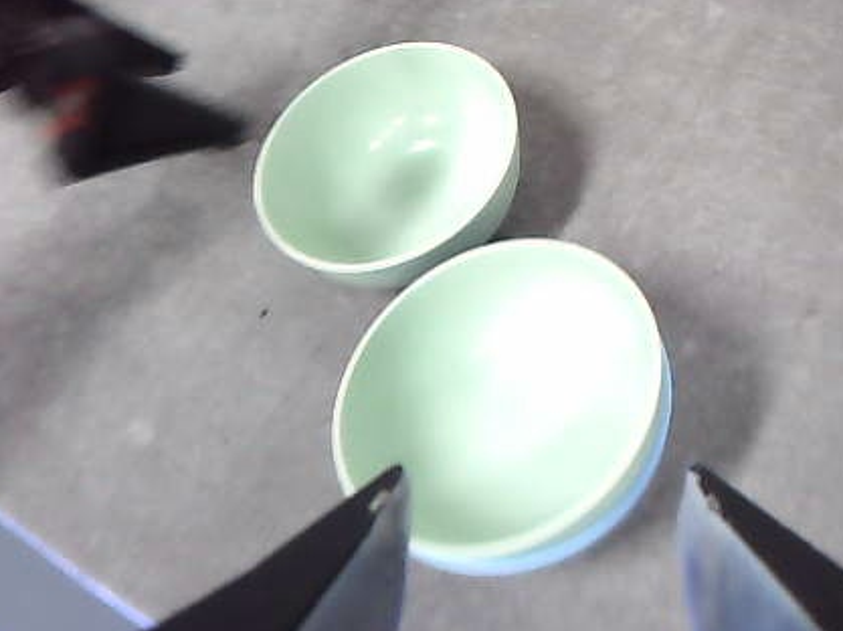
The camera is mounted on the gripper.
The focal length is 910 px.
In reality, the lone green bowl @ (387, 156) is 136 mm wide.
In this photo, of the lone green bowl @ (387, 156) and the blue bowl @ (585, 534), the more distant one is the lone green bowl.
